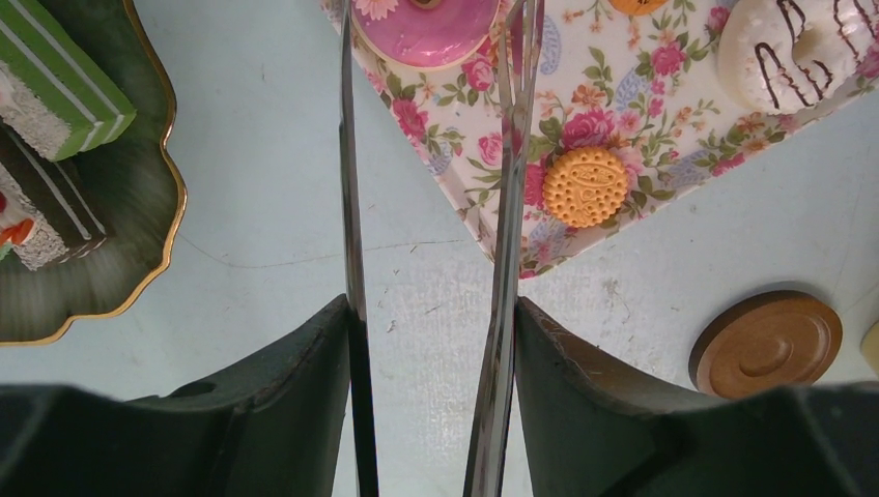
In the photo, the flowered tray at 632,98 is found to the right of the gripper.
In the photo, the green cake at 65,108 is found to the left of the gripper.
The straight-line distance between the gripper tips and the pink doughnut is 4.8 in.
